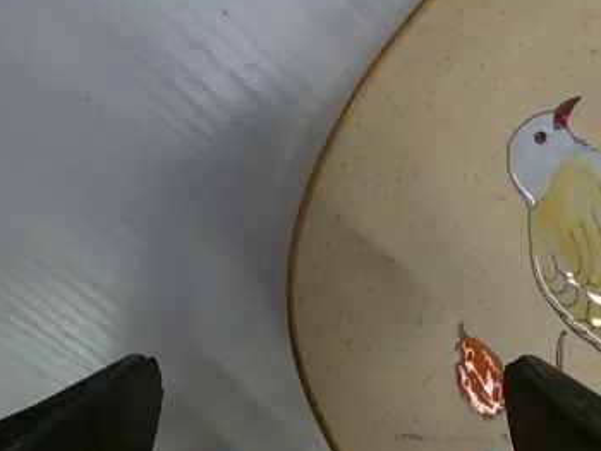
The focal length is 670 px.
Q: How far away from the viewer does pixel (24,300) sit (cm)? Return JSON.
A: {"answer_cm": 16.8}
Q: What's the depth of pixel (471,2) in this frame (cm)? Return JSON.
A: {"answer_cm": 15.9}
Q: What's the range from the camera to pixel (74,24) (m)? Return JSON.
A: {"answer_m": 0.163}
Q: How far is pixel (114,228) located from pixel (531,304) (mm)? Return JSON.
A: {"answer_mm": 109}
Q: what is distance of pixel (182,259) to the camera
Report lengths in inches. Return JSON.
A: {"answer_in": 6.7}
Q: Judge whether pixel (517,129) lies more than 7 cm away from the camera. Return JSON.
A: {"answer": true}
